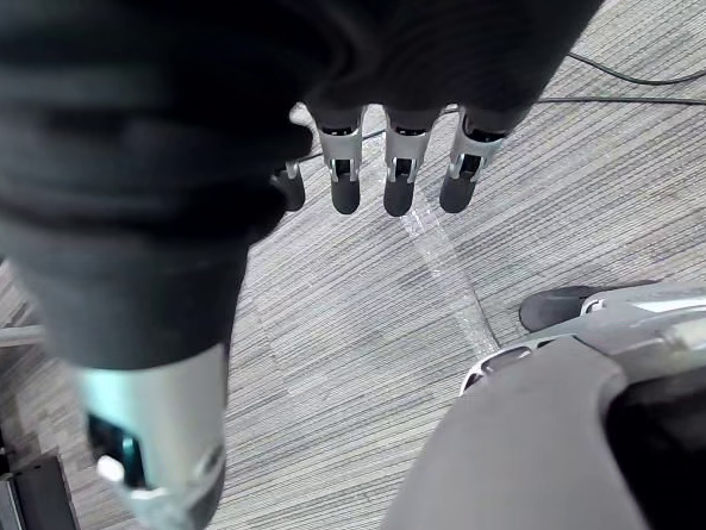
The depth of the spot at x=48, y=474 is 96.4 cm.
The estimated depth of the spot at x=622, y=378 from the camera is 10.5 cm.
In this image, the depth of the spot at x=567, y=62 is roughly 53.1 cm.
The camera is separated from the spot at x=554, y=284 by 53.2 cm.
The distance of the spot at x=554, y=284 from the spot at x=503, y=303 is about 7.4 cm.
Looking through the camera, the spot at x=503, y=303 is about 55.7 cm away.
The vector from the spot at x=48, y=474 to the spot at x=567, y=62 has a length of 152.9 cm.
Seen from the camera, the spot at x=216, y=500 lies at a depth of 7.6 cm.
